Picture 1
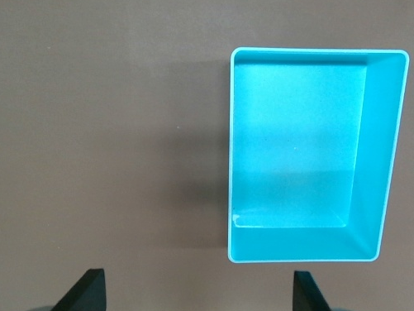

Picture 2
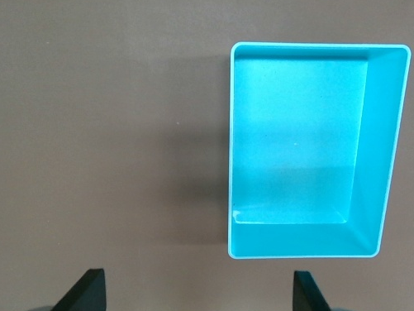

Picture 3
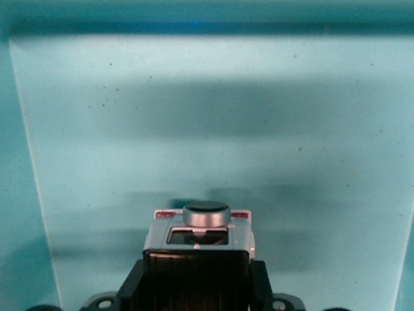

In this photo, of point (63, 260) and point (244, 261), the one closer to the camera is point (244, 261).
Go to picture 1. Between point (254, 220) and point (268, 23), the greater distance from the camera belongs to point (254, 220).
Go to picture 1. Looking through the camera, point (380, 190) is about 47 cm away.
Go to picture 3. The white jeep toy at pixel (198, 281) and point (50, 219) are 11 cm apart.
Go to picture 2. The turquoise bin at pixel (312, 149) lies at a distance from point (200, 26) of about 28 cm.
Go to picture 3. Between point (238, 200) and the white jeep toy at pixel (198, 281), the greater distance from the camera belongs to point (238, 200).
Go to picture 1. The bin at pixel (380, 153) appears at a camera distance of 48 cm.
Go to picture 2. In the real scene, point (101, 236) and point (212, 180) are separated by 23 cm, point to point.
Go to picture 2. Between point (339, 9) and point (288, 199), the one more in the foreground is point (339, 9).
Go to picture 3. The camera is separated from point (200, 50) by 16 cm.
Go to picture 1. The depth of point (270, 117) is 54 cm.
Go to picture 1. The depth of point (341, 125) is 54 cm.
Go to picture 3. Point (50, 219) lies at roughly 19 cm from the camera.
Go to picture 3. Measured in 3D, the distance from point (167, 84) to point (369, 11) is 10 cm.
